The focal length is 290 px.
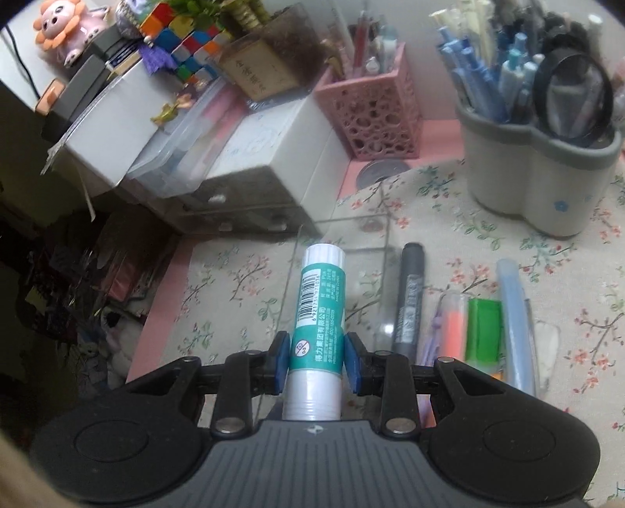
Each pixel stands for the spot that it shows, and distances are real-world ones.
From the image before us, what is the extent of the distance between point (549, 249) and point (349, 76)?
21.7 centimetres

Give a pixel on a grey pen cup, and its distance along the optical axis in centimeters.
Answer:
[538, 180], 14.0 centimeters

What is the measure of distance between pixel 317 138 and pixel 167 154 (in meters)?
0.13

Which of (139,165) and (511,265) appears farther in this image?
(139,165)

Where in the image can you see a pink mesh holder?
[374, 116]

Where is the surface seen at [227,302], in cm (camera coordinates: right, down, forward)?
(-8.8, 3.1, 28.4)

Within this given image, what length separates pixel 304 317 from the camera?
136 mm

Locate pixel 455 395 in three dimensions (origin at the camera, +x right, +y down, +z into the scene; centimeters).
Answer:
(3.7, 3.2, 6.5)

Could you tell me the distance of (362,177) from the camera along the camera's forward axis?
0.28 m

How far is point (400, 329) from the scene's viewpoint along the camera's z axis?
0.18 m

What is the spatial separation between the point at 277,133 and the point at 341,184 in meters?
0.10

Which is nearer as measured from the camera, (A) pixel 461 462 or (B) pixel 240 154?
(A) pixel 461 462

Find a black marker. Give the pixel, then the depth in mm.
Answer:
(408,297), 192 mm

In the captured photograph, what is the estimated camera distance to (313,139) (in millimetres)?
237

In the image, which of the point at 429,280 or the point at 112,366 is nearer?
the point at 429,280

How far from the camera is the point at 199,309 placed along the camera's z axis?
299 millimetres

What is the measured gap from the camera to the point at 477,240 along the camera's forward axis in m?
0.20

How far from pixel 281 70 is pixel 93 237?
70.8 cm

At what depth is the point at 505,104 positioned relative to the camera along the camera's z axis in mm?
119

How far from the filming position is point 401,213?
242 mm
